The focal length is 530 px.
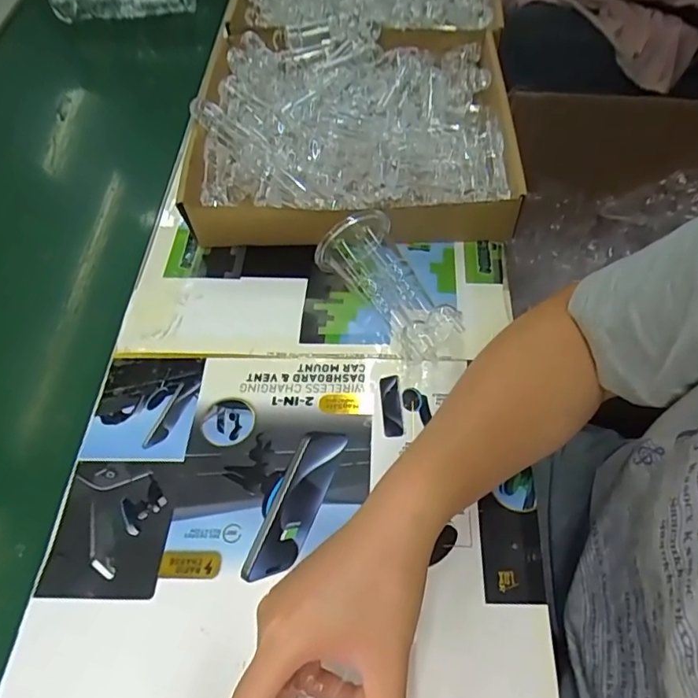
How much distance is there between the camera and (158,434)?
42.1cm

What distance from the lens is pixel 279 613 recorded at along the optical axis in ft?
0.84

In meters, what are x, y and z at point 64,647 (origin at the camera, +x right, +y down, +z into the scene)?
(-0.178, 0.188, 0.350)

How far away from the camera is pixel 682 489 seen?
0.29 meters

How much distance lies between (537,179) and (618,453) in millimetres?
506

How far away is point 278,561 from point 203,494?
0.07m

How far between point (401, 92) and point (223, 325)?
0.29 metres

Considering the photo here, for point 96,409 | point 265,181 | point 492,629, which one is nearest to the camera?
point 492,629

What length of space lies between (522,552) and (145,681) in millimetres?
250

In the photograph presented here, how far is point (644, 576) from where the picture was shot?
32.5cm

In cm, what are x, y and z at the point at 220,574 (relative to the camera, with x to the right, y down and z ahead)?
(-8.5, 15.0, 36.4)

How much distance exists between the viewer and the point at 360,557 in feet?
0.87

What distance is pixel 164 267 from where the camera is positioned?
1.668ft

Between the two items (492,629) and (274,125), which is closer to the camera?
(492,629)

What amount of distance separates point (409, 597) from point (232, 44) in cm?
60.5

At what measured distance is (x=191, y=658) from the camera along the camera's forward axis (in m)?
0.34

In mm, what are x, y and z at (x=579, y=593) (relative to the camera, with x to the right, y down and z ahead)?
(185, 196, 414)

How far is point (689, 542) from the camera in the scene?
277 mm

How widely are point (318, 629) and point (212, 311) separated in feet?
0.99

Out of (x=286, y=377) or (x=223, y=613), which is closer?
(x=223, y=613)

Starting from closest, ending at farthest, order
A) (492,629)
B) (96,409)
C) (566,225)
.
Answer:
(492,629)
(96,409)
(566,225)

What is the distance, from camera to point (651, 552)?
0.32m

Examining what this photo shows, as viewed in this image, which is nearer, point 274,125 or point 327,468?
point 327,468
